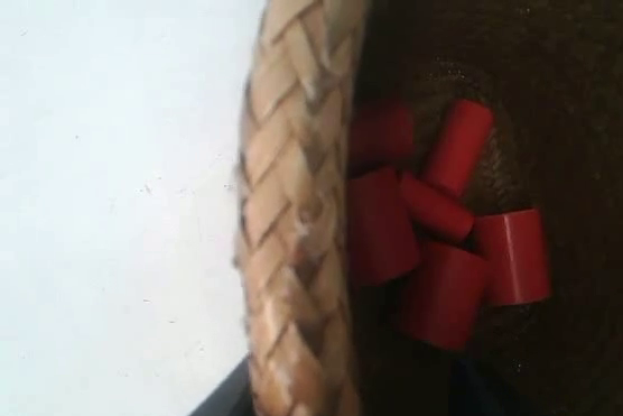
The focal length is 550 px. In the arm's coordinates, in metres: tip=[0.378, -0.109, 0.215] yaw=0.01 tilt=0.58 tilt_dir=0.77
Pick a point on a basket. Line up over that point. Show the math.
Basket: at (598, 89)
Going straight down, the gripper lands at: (202, 313)
Offset right in the image: about 0.171 m
Offset up in the image: about 0.113 m
Image right, in the arm's axes = (cos(yaw), sin(yaw)) = (cos(0.01), sin(0.01)) = (1.000, 0.010)
Image up, in the arm's axes = (-sin(yaw), cos(yaw)) = (-0.010, 1.000)
Move = offset right * image right + offset up * image up = 0.171 * (1.000, 0.010) + 0.113 * (-0.010, 1.000) = (0.170, 0.115) m
New position = tip + move = (0.378, -0.109) + (0.170, 0.115) = (0.548, 0.006) m
Distance to move = sqrt(0.170^2 + 0.115^2) = 0.205 m
Lined up before moving (within 0.02 m)? 0.205 >= 0.02, so no
